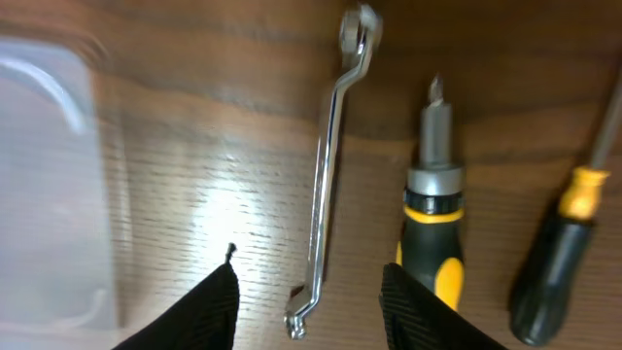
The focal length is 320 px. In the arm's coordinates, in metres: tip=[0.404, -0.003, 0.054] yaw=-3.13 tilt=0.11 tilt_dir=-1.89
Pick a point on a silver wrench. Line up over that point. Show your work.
Silver wrench: at (362, 23)
Going straight down, the gripper lands at: (304, 201)
Error right in the image ≈ 0.023 m
Error up in the image ≈ 0.080 m
Image right, in the arm's axes = (cos(yaw), sin(yaw)) = (cos(-3.13), sin(-3.13)) = (-1.000, -0.012)
Image up, in the arm's axes = (-sin(yaw), cos(yaw)) = (0.012, -1.000)
Move = error right * image right + error up * image up = 0.023 * (-1.000, -0.012) + 0.080 * (0.012, -1.000) = (-0.022, -0.080) m
New position = tip + move = (0.404, -0.003) + (-0.022, -0.080) = (0.382, -0.083) m
Length of the move = sqrt((-0.022)^2 + (-0.080)^2) = 0.083 m
Lined up to begin with (within 0.02 m)? 0.083 >= 0.02, so no
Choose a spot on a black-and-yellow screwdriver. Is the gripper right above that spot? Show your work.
Black-and-yellow screwdriver: at (429, 248)
Going straight down, the gripper lands at: (304, 201)
Error right in the image ≈ 0.054 m
Error up in the image ≈ -0.011 m
Image right, in the arm's axes = (cos(yaw), sin(yaw)) = (cos(-3.13), sin(-3.13)) = (-1.000, -0.012)
Image up, in the arm's axes = (-sin(yaw), cos(yaw)) = (0.012, -1.000)
Move = error right * image right + error up * image up = 0.054 * (-1.000, -0.012) + (-0.011) * (0.012, -1.000) = (-0.054, 0.010) m
New position = tip + move = (0.404, -0.003) + (-0.054, 0.010) = (0.350, 0.007) m
Length of the move = sqrt((-0.054)^2 + 0.010^2) = 0.055 m
Lined up (within 0.02 m)? 0.055 >= 0.02, so no
